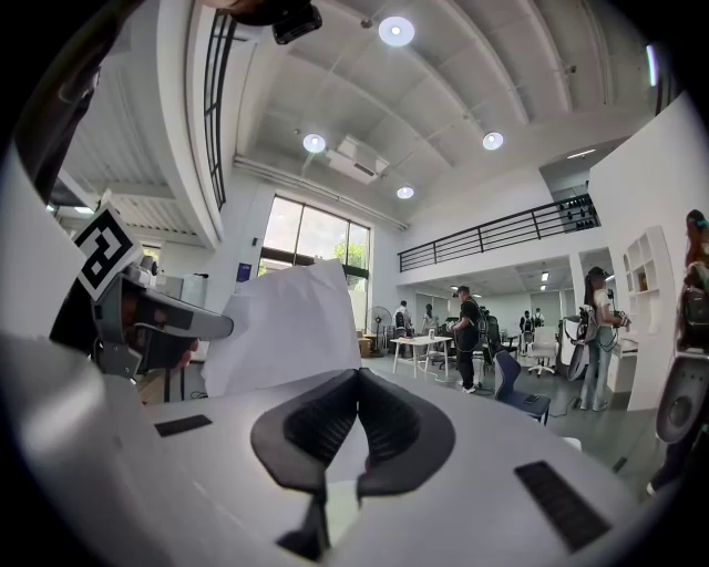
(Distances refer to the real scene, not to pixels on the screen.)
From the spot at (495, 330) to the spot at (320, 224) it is 5.67 meters.
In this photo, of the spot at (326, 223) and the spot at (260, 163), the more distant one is the spot at (326, 223).
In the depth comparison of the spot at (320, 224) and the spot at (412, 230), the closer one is the spot at (320, 224).
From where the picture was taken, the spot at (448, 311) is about 7.26 meters away.
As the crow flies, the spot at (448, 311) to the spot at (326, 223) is 6.52 meters.
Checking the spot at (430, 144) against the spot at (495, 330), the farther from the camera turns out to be the spot at (430, 144).
